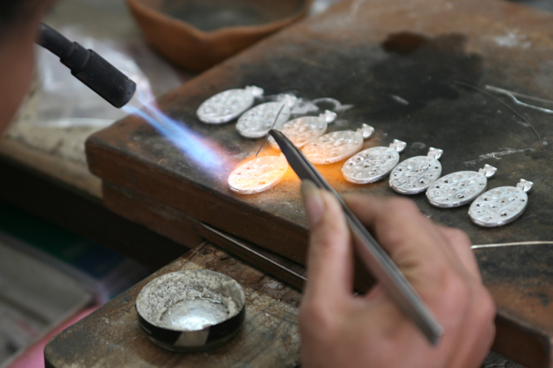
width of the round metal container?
6.1 cm
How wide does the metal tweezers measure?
1.0 cm
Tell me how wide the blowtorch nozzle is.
2.0 cm
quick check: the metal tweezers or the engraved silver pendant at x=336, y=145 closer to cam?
The metal tweezers
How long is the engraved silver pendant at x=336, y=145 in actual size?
5.1 cm
